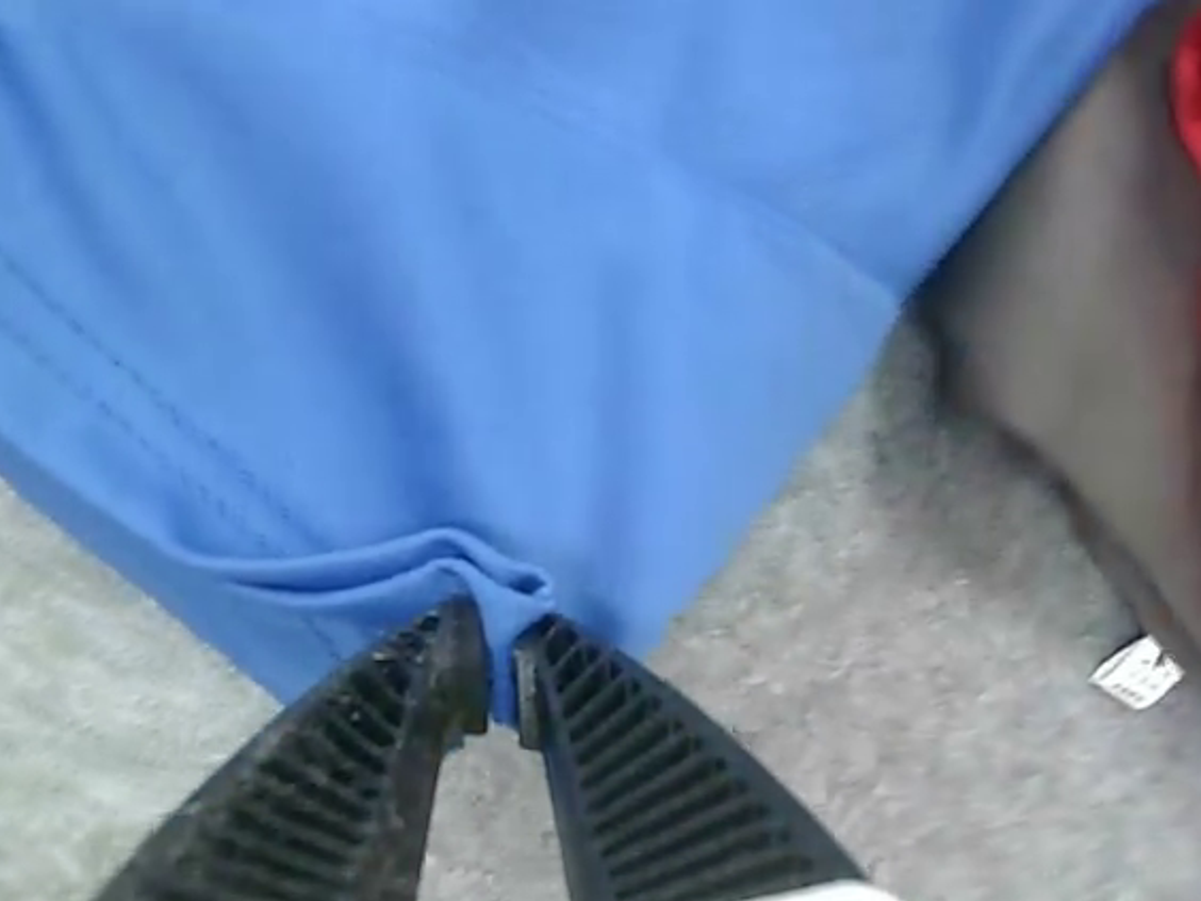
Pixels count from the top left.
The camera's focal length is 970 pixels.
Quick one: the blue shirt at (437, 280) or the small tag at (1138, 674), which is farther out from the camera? My answer is the small tag.
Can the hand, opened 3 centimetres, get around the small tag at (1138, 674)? Yes
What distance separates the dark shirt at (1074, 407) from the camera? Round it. The camera is 14 centimetres from the dark shirt at (1074, 407).
